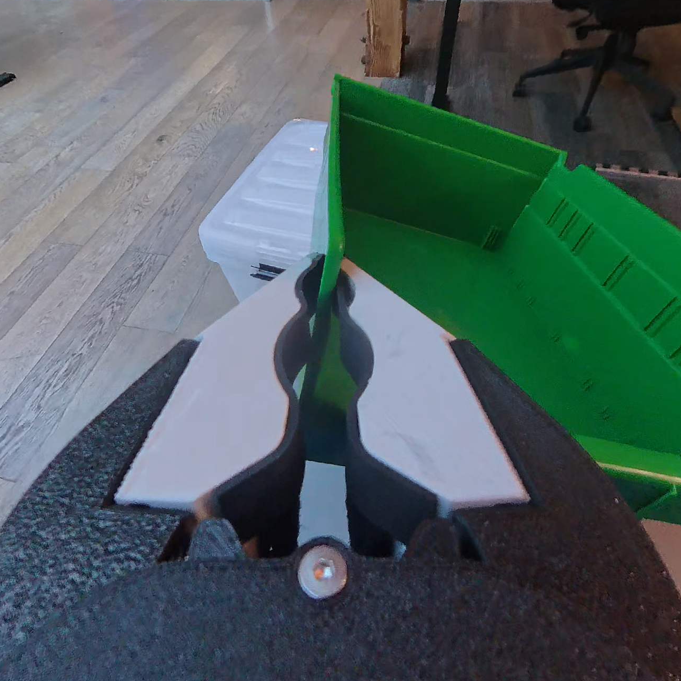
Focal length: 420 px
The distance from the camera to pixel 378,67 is 2.101 m.
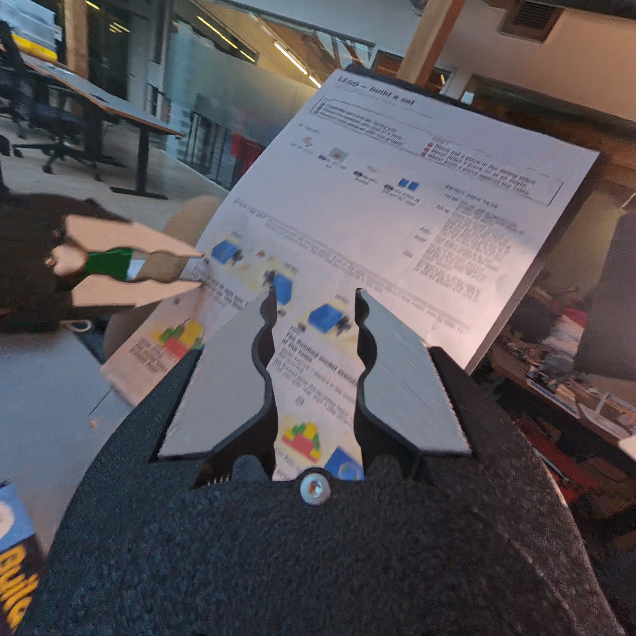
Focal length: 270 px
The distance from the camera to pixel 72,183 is 2.580 m.
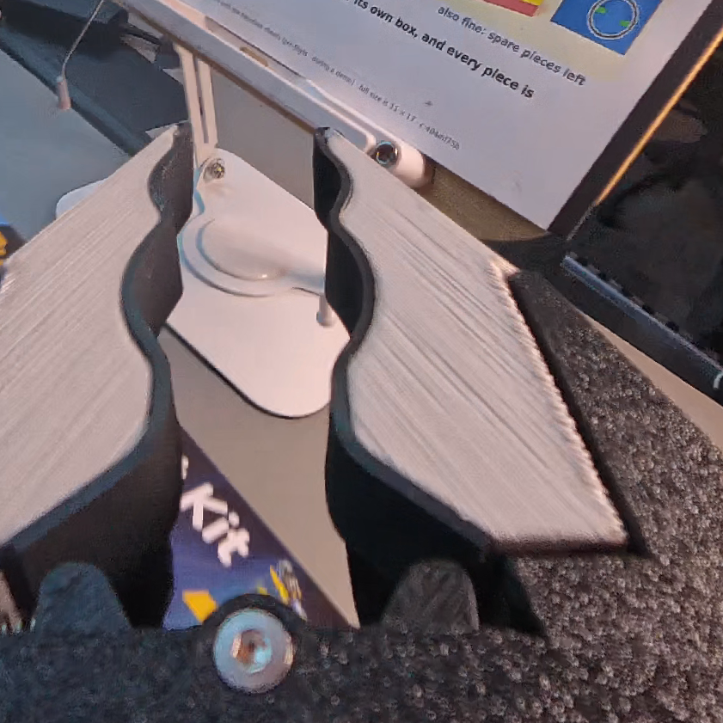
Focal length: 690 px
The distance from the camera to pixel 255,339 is 0.412 m.
